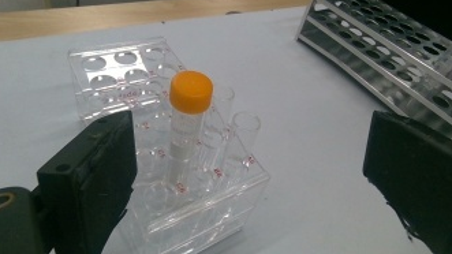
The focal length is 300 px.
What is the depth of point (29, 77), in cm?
29.3
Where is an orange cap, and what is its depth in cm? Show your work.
Position in the image: (190, 88)
Endpoints: (191, 71), (191, 114)
Size in the image = 114 - 71 = 43 px
Real size ≈ 2.1 cm
Distance from the camera = focal length · real size / size in the image = 300 · 2.1 / 43 = 14.7 cm
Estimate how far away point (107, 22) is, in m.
0.421
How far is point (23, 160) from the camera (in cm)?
23.1
